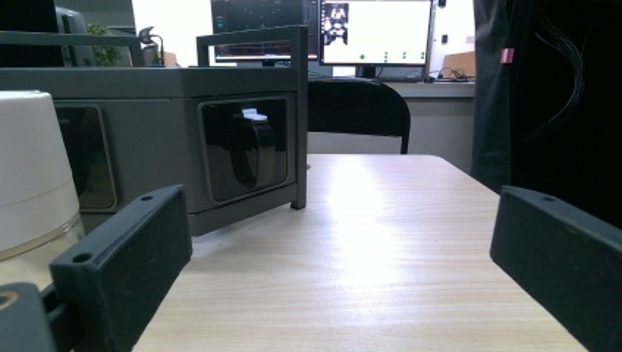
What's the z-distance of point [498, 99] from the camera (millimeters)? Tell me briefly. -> In this image, the depth of point [498, 99] is roughly 1260 mm.
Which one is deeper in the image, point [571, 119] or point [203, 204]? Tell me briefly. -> Between point [203, 204] and point [571, 119], the greater distance from the camera belongs to point [571, 119].
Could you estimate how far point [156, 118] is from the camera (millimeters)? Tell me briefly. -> From the lens, point [156, 118] is about 175 mm away.
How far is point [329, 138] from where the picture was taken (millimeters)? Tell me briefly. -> The distance between the lens and point [329, 138] is 1416 mm.
